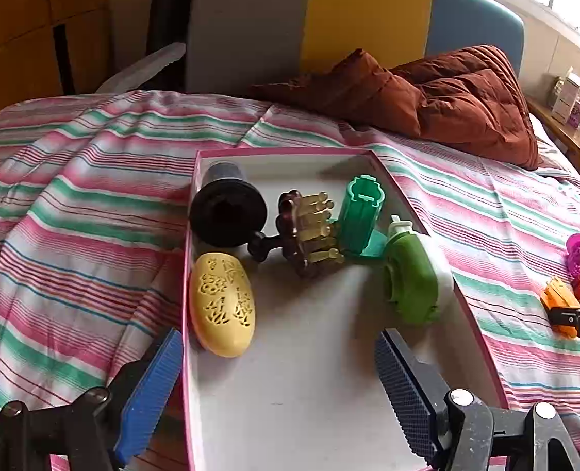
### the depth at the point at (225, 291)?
About 19.1 centimeters.

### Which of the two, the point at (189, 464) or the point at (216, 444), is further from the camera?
It's the point at (216, 444).

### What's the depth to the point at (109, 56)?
About 107.3 centimeters from the camera.

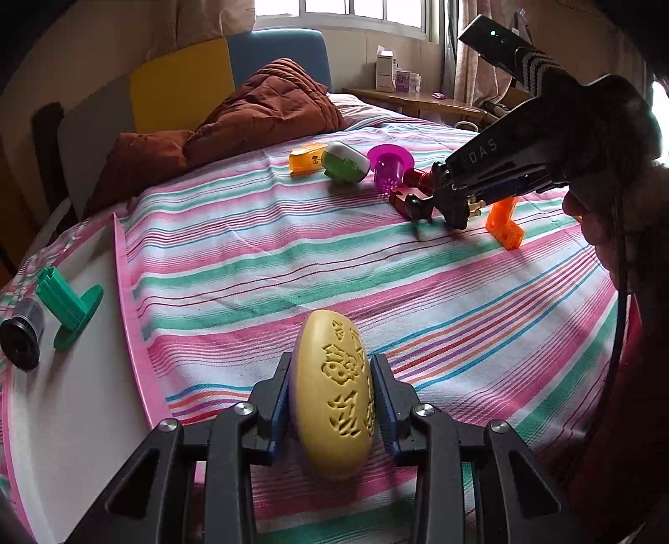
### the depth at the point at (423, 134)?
About 43.3 centimeters.

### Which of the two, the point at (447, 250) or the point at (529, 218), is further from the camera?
It's the point at (529, 218).

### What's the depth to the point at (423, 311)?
About 15.6 centimeters from the camera.

